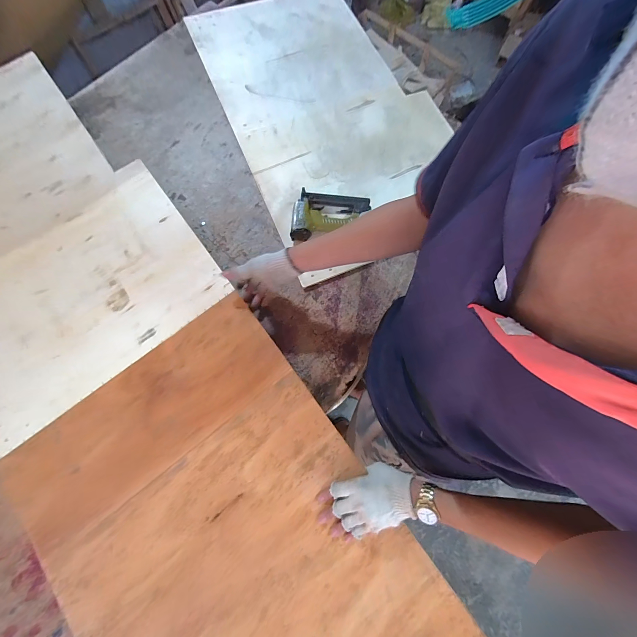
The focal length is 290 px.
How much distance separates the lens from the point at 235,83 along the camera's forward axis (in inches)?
31.89

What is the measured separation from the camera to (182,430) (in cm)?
56.2

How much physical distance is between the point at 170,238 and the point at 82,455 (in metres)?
0.466

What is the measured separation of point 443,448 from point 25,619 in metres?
0.767

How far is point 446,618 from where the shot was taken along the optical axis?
18.80 inches

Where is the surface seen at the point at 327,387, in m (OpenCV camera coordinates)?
(0.020, 0.152, 0.647)

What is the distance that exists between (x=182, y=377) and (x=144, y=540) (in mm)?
288

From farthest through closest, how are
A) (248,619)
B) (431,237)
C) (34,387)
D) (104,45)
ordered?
1. (104,45)
2. (34,387)
3. (248,619)
4. (431,237)

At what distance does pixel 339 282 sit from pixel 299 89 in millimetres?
545

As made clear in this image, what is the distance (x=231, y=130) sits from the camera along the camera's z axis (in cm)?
78.2

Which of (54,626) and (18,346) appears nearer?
(54,626)

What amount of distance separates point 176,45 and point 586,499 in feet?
4.089

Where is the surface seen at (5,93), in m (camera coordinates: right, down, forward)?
(-0.819, -0.590, 0.770)

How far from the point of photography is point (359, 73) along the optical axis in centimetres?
79.6

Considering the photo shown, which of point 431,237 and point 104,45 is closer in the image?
point 431,237

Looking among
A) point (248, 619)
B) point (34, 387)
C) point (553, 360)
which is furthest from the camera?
point (34, 387)

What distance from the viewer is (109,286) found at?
637mm

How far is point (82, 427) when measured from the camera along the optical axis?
57.6 cm

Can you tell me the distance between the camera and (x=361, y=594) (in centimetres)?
48.6

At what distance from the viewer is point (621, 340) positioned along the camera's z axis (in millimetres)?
164

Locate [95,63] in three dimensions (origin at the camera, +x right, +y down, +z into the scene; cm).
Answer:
(-95.0, -108.5, 125.4)

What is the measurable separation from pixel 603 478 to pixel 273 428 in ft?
1.522

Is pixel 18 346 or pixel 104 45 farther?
pixel 104 45
